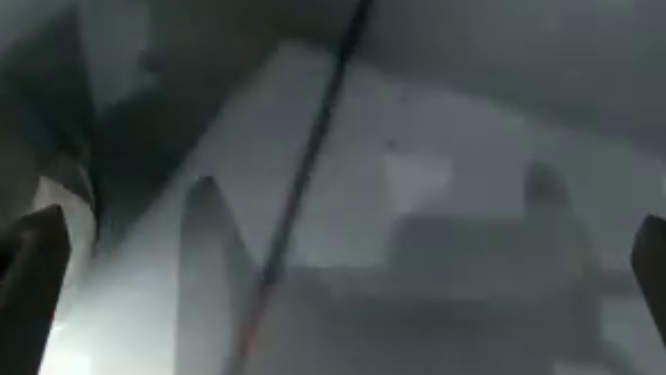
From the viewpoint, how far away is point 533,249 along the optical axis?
18.0 centimetres

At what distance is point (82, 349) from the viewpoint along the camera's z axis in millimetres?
176

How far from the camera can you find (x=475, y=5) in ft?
0.64

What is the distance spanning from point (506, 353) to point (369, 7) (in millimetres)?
94

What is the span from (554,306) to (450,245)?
0.03 m

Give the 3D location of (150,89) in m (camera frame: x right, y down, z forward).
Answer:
(-0.048, -0.026, 0.196)

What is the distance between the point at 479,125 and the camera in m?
0.19

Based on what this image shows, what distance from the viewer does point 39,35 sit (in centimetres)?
20.1

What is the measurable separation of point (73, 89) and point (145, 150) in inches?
1.13

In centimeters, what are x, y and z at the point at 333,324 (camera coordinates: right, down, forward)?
(0.0, 3.3, 17.6)

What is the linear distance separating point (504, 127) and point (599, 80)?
27mm

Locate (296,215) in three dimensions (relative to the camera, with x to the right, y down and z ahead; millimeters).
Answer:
(-9, 7, 182)

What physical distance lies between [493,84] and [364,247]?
5.3 cm

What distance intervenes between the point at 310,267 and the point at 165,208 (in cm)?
3.9

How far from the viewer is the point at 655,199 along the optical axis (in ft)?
0.60

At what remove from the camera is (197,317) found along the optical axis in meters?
0.18

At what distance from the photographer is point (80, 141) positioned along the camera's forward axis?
0.19 meters

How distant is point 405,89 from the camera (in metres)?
0.19
